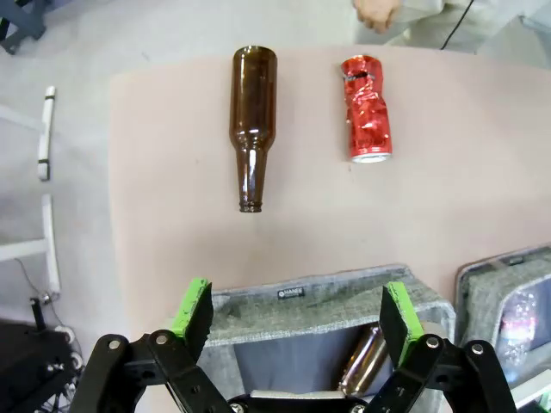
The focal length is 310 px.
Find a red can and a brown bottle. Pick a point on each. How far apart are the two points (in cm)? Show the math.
Red can: at (362, 70), depth ≈ 38.6 cm
Brown bottle: at (255, 62), depth ≈ 35.8 cm
Gap across the image ≈ 14.5 cm
Depth gap = 38.6 − 35.8 = 2.8 cm
Total distance = √(gap across the image² + depth gap²) = √(14.5² + 2.8²) = 14.8 cm
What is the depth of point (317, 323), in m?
0.274
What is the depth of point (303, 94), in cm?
42.2
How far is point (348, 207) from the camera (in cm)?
42.6
